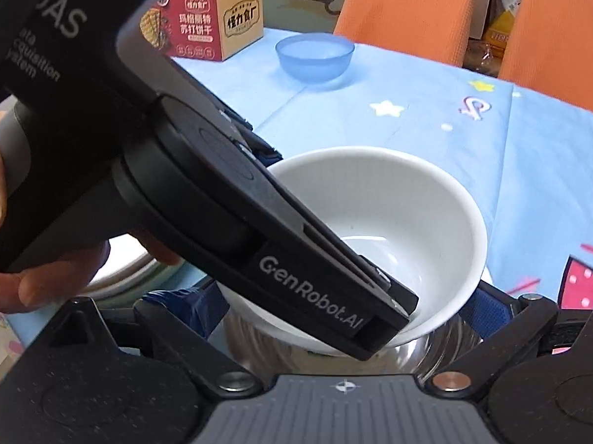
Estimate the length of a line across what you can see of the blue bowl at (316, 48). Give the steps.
Real size ~ 8.8 cm
Edge pixels: (278, 58), (351, 58)
Size in the image = 351 - 278 = 73 px
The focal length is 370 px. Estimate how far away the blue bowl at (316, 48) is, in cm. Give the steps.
Depth = focal length * real size / size in the image = 370 * 8.8 / 73 = 44.6 cm
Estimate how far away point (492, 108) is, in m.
0.432
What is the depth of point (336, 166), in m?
0.167
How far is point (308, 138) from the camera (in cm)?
36.2
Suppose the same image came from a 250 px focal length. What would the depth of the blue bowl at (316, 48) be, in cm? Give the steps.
Depth = focal length * real size / size in the image = 250 * 8.8 / 73 = 30.1 cm
